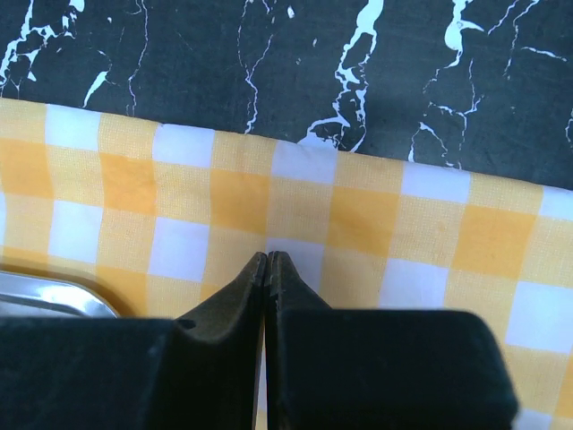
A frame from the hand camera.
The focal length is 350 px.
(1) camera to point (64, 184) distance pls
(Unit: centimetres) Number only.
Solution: 15.9
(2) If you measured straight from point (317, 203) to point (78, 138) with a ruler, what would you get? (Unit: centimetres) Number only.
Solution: 10.7
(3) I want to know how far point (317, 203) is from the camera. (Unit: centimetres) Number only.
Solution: 14.3
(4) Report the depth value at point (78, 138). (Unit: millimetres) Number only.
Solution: 151
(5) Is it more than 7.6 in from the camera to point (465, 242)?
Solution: no
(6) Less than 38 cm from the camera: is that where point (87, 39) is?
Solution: yes
